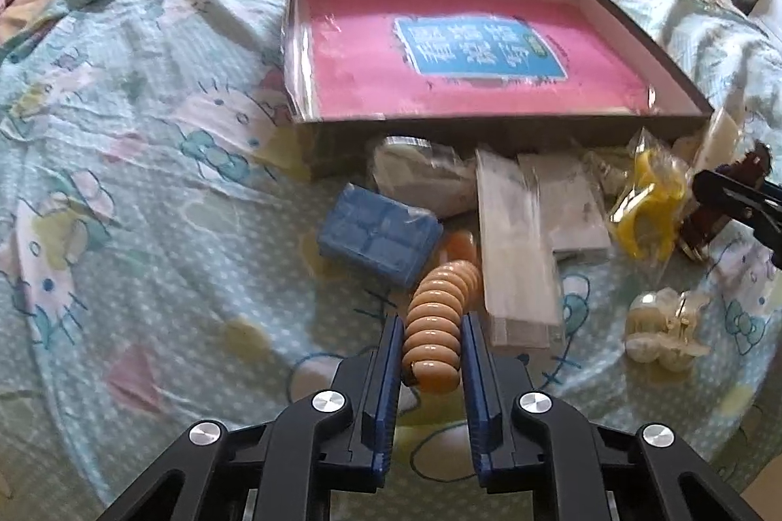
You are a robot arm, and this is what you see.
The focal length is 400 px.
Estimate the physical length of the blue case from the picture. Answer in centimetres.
Roughly 4.4 cm.

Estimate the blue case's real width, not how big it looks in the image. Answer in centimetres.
3.0 cm

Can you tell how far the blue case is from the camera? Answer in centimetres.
Approximately 15.8 cm.

